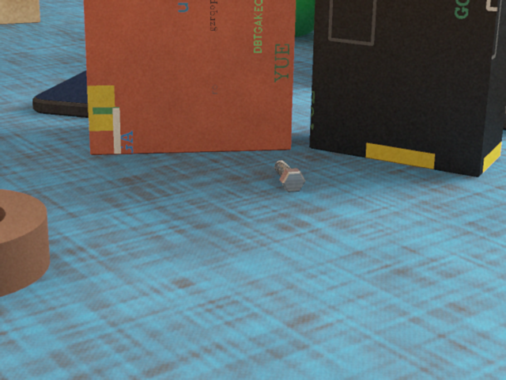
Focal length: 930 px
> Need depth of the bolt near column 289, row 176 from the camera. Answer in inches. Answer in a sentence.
The camera is separated from the bolt near column 289, row 176 by 16.1 in.
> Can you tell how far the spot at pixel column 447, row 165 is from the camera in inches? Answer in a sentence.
The depth of the spot at pixel column 447, row 165 is 17.3 in.
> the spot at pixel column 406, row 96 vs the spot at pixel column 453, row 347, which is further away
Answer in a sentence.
Given the spot at pixel column 406, row 96 and the spot at pixel column 453, row 347, the farther one from the lens is the spot at pixel column 406, row 96.
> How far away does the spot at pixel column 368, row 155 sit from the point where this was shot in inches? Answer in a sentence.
The z-distance from the camera to the spot at pixel column 368, row 155 is 18.0 in.
